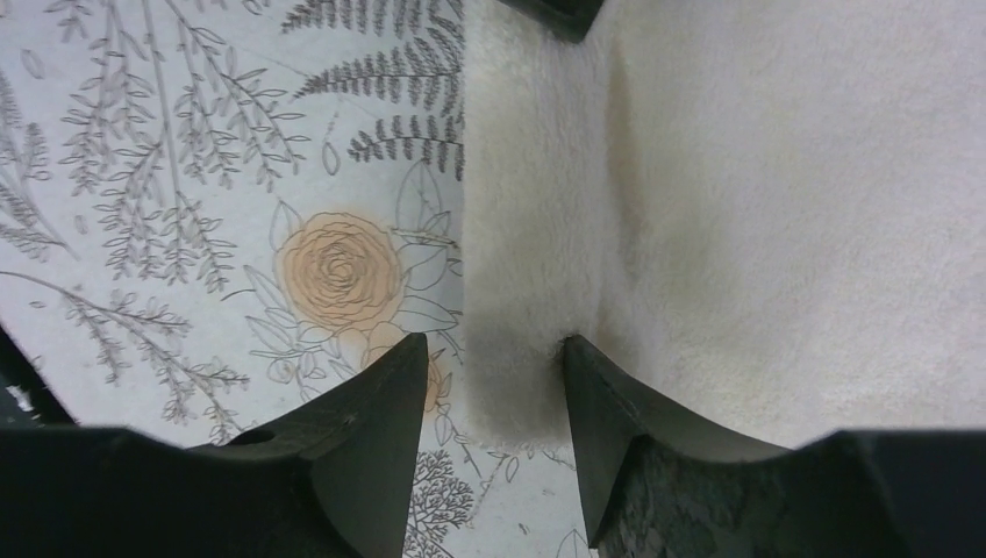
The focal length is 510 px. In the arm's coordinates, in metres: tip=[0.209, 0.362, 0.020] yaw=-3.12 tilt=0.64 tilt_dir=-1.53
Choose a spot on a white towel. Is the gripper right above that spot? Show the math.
White towel: at (723, 220)
Going straight down, the gripper lands at: (494, 343)
Gap right in the image ≈ 0.067 m
Gap up in the image ≈ 0.036 m
Image right, in the arm's axes = (cos(yaw), sin(yaw)) = (cos(-3.12), sin(-3.12)) = (-1.000, -0.022)
Image up, in the arm's axes = (-sin(yaw), cos(yaw)) = (0.022, -1.000)
Move = gap right × image right + gap up × image up = 0.067 × (-1.000, -0.022) + 0.036 × (0.022, -1.000) = (-0.066, -0.037) m
New position = tip + move = (0.209, 0.362) + (-0.066, -0.037) = (0.143, 0.325) m
Length of the move = √((-0.066)² + (-0.037)²) = 0.076 m
Lined up (within 0.02 m)? 0.076 ≥ 0.02, so no
